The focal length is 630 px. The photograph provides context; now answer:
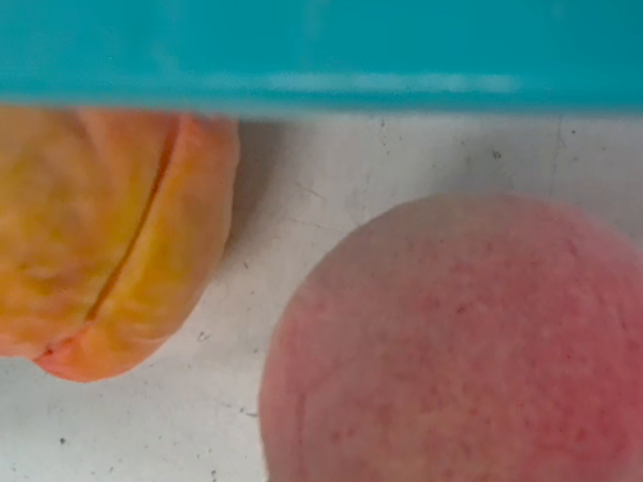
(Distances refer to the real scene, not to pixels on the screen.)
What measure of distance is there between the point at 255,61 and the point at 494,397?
2.03 inches

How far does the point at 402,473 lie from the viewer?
77 mm

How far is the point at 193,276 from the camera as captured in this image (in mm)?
139

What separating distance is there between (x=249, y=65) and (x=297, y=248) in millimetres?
120

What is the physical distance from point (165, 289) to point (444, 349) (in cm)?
7.3

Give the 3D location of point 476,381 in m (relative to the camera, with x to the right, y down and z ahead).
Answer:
(0.019, 0.016, 0.076)

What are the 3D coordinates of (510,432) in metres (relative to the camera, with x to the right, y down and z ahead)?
(0.023, 0.022, 0.075)

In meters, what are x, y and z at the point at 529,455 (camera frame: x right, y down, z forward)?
(0.026, 0.025, 0.074)

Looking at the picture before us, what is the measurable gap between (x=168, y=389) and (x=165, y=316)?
0.049 metres

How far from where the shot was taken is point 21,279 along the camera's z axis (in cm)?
12.1

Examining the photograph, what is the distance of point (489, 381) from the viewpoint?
0.076 metres

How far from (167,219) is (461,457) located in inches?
2.99

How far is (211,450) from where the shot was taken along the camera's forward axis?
6.93 inches

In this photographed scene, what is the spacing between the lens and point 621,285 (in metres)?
0.078

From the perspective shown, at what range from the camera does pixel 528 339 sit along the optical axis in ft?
0.250

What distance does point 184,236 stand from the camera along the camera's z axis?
13.4 centimetres

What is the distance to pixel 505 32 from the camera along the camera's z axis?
0.033 metres
